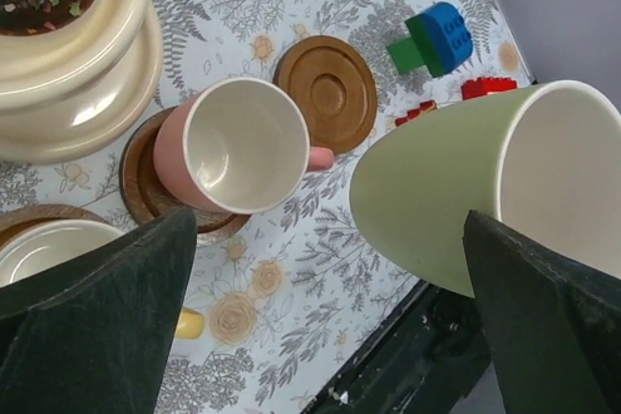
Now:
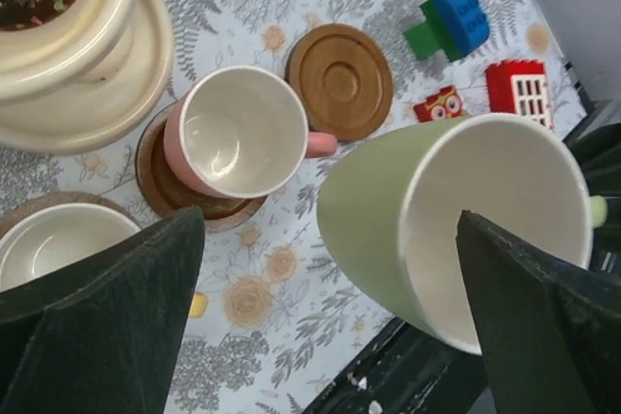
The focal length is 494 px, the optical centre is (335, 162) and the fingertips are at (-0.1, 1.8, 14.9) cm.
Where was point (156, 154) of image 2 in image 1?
[142, 165]
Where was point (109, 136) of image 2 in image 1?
[94, 144]
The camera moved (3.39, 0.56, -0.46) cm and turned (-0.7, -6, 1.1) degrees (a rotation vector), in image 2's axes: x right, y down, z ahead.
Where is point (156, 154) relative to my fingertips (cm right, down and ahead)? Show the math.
Match in image 1: (142, 165)
Lens distortion: small
Corrected for the turn = (142, 165) rotated by (0.7, 6, -1.1) degrees = (200, 162)
Parallax in x = 200 − 156 = 44 px
Pixels from centre = 200 − 335 = -135 px
Depth = (focal length × move right − pixels from centre × move ahead) ÷ parallax = (494 × 3.39 − (-135) × (-0.46)) ÷ 44 = (1674.66 − 62.1) ÷ 44 = 1612.56 ÷ 44 = 36.6 cm
Right of the camera = (x − centre x) × depth ÷ focal length = (156 − 335) × 36.6 ÷ 494 = -13.3 cm
Down from the camera = (y − centre y) × depth ÷ focal length = (154 − 162) × 36.6 ÷ 494 = -0.6 cm
Offset = (right, down, depth) − fingertips = (-13.3, -0.6, 36.6) − (-0.1, 1.8, 14.9) = (-13.2, -2.4, 21.7) cm
Would closing now pinch that exact spot? no
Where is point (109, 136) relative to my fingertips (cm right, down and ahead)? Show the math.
Match in image 1: (94, 144)
Lens distortion: small
Corrected for the turn = (94, 144) rotated by (0.7, 6, -1.1) degrees = (155, 143)
Parallax in x = 155 − 109 = 46 px
Pixels from centre = 155 − 335 = -180 px
Depth = (focal length × move right − pixels from centre × move ahead) ÷ parallax = (494 × 3.39 − (-180) × (-0.46)) ÷ 46 = (1674.66 − 82.8) ÷ 46 = 1591.86 ÷ 46 = 34.6 cm
Right of the camera = (x − centre x) × depth ÷ focal length = (109 − 335) × 34.6 ÷ 494 = -15.8 cm
Down from the camera = (y − centre y) × depth ÷ focal length = (136 − 162) × 34.6 ÷ 494 = -1.8 cm
Offset = (right, down, depth) − fingertips = (-15.8, -1.8, 34.6) − (-0.1, 1.8, 14.9) = (-15.7, -3.6, 19.7) cm
Would closing now pinch that exact spot? no
